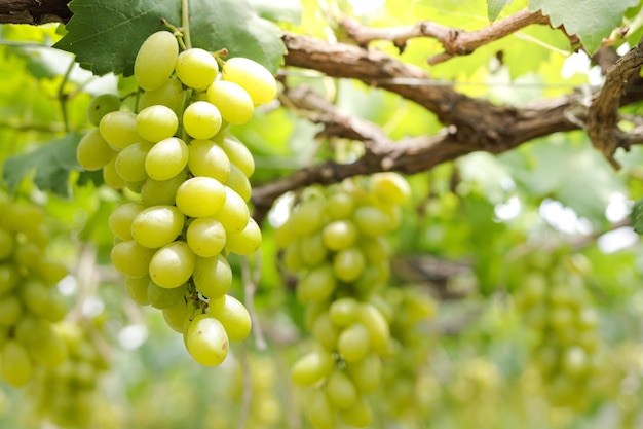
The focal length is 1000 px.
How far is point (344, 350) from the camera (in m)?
0.61
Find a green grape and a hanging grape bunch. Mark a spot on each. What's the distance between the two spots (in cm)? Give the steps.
Green grape: pixel (155, 60), depth: about 45.3 cm
Hanging grape bunch: pixel (182, 185), depth: about 43.7 cm
Difference in the image plane: about 5.9 cm
Depth difference = 45.3 - 43.7 = 1.6 cm
Distance = sqrt(difference in the image plane^2 + depth difference^2) = sqrt(5.9^2 + 1.6^2) = 6.1 cm
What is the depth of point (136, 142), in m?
0.46
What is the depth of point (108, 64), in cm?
48.8
